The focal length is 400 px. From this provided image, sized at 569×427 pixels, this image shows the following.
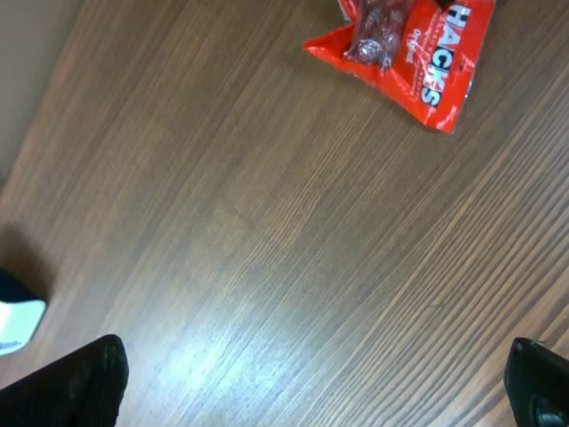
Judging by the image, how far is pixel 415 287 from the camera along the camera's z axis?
15.37 inches

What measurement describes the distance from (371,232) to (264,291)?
13.8cm

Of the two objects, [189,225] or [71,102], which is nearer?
[189,225]

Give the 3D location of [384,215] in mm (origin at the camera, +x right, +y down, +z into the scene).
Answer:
(103, 2, 396)

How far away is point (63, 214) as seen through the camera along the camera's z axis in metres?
0.539

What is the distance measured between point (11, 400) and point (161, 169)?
1.436 ft

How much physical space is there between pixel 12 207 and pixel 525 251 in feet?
2.094

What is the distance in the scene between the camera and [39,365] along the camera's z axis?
0.573 metres

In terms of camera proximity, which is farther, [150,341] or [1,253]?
[1,253]

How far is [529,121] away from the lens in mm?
345

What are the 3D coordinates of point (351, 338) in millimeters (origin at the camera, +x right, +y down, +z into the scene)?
(72, 133, 417)

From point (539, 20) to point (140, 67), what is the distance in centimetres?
42.9

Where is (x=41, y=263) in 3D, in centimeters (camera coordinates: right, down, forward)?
(-32.6, 6.7, 55.8)

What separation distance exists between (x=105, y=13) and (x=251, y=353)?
0.445 meters

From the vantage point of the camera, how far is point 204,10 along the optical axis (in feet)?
1.479

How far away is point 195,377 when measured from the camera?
487 millimetres

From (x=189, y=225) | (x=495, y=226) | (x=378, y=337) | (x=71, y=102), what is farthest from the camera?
(x=71, y=102)

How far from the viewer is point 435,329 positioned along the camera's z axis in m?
0.386

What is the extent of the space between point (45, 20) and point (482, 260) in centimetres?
57.1

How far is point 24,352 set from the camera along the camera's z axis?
581 millimetres

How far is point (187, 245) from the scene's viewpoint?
478mm

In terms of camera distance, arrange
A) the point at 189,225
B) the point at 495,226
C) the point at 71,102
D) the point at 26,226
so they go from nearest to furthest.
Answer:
the point at 495,226, the point at 189,225, the point at 71,102, the point at 26,226

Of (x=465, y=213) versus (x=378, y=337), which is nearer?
(x=465, y=213)
